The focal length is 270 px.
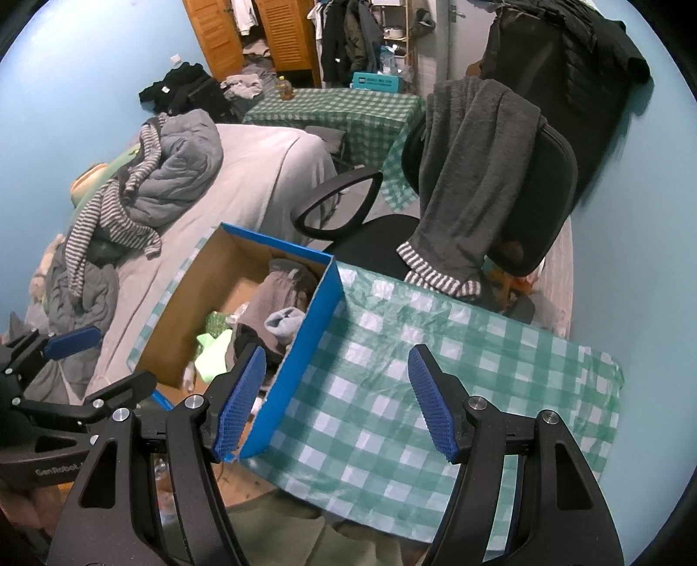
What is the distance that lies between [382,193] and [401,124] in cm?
42.2

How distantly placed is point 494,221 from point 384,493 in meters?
0.58

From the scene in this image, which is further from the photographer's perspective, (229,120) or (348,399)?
(229,120)

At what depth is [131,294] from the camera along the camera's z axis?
84.9 centimetres

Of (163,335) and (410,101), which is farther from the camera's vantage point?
(410,101)

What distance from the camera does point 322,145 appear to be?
1197 mm

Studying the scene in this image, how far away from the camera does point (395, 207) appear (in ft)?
4.64

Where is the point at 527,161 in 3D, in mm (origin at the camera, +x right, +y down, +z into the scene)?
(383, -242, 402)

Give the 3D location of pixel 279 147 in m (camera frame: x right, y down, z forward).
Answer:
(-0.263, -0.612, 1.096)

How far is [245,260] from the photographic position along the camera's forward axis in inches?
19.65

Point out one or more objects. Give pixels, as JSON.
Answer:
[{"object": "box", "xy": [305, 348]}]

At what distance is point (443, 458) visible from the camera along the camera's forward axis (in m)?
0.30

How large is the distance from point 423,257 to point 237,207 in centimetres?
69.9

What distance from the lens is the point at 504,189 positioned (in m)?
0.47

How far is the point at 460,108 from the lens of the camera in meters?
0.45

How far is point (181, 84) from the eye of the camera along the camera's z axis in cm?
128.3

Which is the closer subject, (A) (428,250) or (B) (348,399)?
(B) (348,399)

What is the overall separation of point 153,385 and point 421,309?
1.250ft
